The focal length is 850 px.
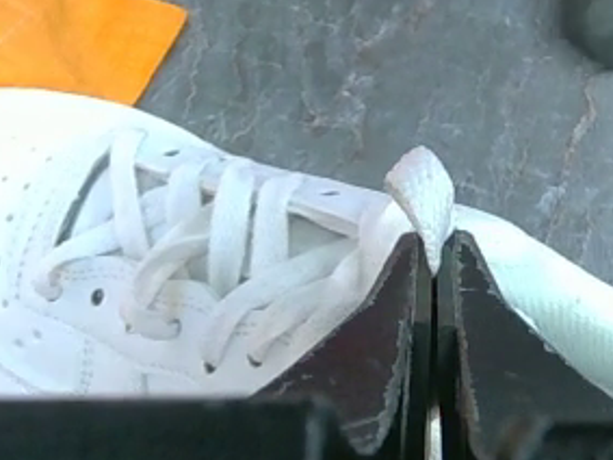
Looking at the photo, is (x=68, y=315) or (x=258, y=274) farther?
(x=68, y=315)

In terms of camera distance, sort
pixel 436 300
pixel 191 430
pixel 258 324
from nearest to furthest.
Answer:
pixel 191 430 < pixel 436 300 < pixel 258 324

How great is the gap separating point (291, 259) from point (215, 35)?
0.164m

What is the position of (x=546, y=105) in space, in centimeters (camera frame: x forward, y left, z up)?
(31.0, -9.1, 4.7)

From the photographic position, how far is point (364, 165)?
0.997 ft

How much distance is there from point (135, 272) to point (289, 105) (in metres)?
0.129

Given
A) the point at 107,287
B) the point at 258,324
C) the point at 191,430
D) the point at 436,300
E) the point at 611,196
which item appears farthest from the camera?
the point at 611,196

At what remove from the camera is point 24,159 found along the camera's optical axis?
0.242m

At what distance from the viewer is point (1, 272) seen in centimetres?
23.1

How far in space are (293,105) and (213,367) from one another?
0.476 ft

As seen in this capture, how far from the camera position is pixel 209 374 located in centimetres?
19.2

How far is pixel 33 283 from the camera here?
218 millimetres

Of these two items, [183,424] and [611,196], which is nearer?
[183,424]

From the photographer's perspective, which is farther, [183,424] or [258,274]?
[258,274]

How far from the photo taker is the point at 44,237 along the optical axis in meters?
0.225

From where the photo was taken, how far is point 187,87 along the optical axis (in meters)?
0.319

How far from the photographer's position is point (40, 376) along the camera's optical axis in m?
0.229

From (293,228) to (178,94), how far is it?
0.474ft

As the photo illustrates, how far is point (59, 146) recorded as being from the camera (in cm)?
24.2

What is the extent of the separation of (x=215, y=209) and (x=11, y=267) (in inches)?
2.48

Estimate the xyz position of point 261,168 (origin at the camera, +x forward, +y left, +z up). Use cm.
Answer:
(20.7, 1.0, 1.5)

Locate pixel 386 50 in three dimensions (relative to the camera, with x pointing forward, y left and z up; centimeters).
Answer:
(32.3, -3.1, 6.9)

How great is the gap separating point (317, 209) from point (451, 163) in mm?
126
